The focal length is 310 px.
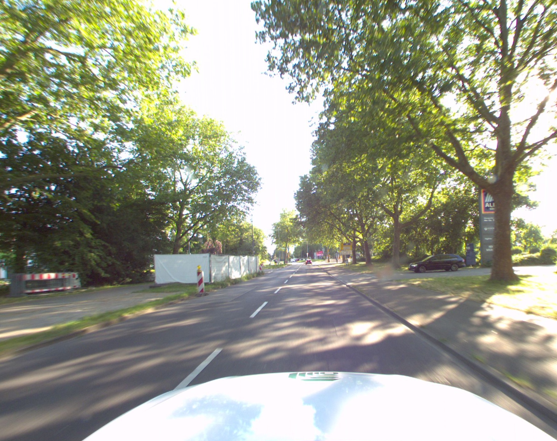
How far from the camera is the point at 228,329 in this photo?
24.7ft

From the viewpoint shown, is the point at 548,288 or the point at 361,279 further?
the point at 361,279

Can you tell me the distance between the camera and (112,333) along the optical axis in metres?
8.30

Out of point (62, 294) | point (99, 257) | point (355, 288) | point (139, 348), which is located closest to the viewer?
point (139, 348)

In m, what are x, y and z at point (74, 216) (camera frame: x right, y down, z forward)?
(-13.53, -0.12, 22.27)

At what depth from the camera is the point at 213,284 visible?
19.2m

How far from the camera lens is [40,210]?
2057 cm

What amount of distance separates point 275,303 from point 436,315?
599 centimetres

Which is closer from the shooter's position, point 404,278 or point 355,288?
point 355,288

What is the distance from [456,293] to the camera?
1120cm

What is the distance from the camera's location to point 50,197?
20810 mm

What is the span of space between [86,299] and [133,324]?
8.50 metres

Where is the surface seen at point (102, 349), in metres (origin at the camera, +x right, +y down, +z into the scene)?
(-3.60, 2.65, 6.48)

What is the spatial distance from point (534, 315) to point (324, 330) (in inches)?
199

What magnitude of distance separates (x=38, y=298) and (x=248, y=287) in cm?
1098

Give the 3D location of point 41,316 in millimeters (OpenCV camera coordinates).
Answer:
(-7981, 3286, 10995)

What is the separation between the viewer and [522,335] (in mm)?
5148

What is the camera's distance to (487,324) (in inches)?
242

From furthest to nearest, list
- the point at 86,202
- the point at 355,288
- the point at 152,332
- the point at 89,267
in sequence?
the point at 86,202 → the point at 89,267 → the point at 355,288 → the point at 152,332

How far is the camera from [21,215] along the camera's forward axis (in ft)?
70.8

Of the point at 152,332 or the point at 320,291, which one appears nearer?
the point at 152,332

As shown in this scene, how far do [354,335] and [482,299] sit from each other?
580 cm

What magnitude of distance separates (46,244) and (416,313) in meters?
21.7
